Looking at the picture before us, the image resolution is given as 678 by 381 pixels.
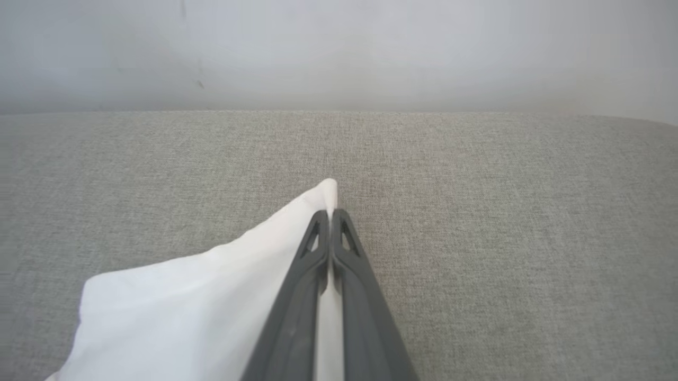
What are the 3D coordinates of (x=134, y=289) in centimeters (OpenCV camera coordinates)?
(-10.1, 3.9, 12.5)

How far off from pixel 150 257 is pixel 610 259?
0.229 m

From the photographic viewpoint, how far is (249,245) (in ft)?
0.432

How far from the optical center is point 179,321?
4.71 inches

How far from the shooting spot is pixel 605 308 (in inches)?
4.38

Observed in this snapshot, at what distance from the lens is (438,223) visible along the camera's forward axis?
0.132 m

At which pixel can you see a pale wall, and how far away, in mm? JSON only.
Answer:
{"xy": [339, 47], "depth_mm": 256}

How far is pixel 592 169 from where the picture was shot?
0.477 feet

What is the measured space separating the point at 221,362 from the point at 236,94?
0.303 m

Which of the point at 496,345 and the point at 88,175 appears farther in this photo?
the point at 88,175

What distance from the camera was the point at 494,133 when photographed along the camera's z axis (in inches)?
6.29

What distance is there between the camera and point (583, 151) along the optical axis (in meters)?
0.152

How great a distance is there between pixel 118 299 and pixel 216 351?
0.188 feet

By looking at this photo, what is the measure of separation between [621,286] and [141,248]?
0.775 ft

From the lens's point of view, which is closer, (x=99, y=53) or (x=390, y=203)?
(x=390, y=203)

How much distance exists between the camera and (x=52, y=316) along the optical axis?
11.8 cm

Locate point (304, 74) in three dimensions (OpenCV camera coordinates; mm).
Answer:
(-39, -151, 285)

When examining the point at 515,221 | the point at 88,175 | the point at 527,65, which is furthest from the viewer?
the point at 527,65
